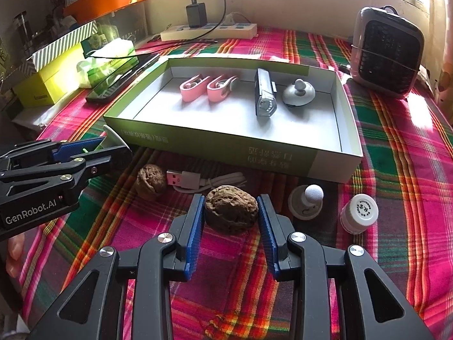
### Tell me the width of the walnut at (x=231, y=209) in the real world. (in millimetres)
29

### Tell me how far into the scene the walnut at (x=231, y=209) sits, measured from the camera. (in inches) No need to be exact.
4

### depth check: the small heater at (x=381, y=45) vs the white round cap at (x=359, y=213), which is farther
small heater

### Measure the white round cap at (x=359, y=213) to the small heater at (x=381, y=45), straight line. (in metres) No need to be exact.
0.24

